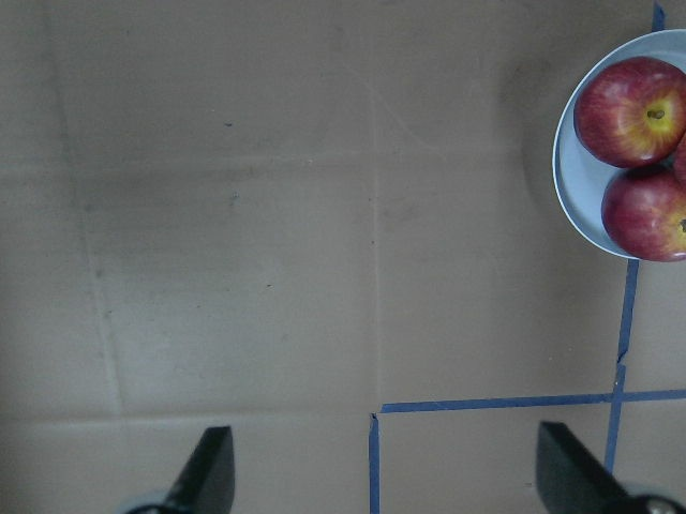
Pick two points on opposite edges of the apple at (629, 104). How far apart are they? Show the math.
Physical span ≈ 7.7 cm
Edge pixels: (629, 58), (629, 167)
Span in pixels = 167 − 58 = 109 px
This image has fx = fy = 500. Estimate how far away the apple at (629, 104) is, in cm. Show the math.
Depth = focal length × physical span / span in pixels = 500 × 7.7 / 109 = 35.3 cm
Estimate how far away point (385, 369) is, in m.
0.469
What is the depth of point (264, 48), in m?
0.392
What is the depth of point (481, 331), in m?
0.461
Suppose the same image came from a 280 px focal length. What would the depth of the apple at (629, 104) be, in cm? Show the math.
Depth = focal length × physical span / span in pixels = 280 × 7.7 / 109 = 19.8 cm
